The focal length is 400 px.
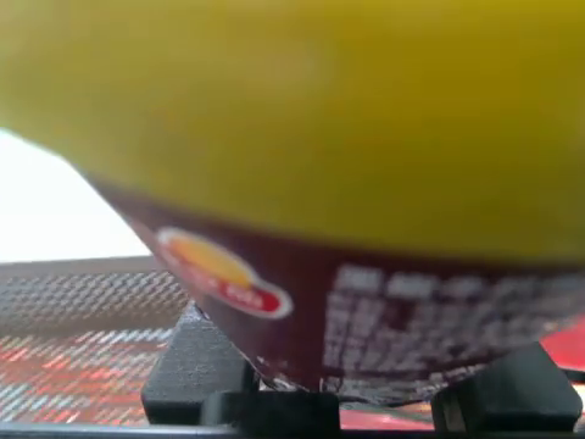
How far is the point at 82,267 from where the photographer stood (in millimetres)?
337

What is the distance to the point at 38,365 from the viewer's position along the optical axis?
1.169 ft

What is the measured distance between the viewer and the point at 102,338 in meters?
0.369

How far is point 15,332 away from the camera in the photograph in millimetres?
373

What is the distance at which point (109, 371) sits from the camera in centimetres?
35.1

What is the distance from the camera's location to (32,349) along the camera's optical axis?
36.4 centimetres

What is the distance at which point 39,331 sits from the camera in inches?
14.73

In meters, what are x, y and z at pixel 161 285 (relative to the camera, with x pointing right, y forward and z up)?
(-0.113, 0.348, -0.058)

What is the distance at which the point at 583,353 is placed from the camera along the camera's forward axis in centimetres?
24.1

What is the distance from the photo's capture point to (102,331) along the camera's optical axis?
37.2 centimetres

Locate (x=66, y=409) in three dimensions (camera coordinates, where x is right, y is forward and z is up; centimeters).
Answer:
(-18.8, 33.1, -15.8)
